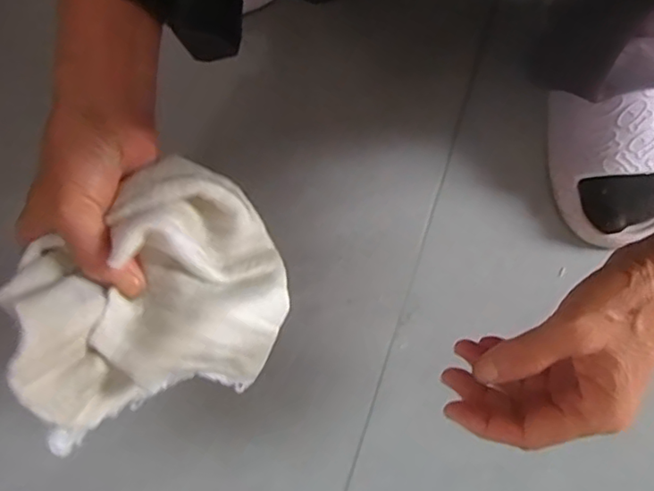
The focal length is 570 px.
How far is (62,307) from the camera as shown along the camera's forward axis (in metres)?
0.268

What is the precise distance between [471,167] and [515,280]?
0.091 meters

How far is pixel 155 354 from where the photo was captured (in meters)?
0.279

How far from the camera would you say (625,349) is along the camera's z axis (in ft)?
0.853

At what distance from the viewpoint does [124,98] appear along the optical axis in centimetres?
30.2

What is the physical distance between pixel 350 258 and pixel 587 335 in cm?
18.8

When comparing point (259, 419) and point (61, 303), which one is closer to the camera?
point (61, 303)

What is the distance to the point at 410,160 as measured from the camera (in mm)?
437

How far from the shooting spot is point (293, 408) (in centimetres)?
38.4

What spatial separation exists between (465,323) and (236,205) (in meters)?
0.189

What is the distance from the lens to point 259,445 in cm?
37.8

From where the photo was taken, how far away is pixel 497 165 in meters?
0.435

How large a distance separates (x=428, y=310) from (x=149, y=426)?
20.3 centimetres

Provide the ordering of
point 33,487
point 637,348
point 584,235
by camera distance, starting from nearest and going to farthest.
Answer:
point 637,348, point 33,487, point 584,235

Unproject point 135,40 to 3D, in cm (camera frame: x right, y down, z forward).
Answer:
(-10.2, -10.8, 29.9)

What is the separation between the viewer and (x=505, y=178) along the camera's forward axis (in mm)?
432

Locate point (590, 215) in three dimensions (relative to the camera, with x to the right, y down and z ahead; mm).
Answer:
(186, -22, 404)

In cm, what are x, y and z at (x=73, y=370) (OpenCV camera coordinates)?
(-12.1, 6.0, 27.3)

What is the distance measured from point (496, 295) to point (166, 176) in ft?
0.792

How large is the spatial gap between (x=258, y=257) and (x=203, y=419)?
130 millimetres

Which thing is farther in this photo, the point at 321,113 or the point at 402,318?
the point at 321,113

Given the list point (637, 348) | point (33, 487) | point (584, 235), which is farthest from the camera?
point (584, 235)
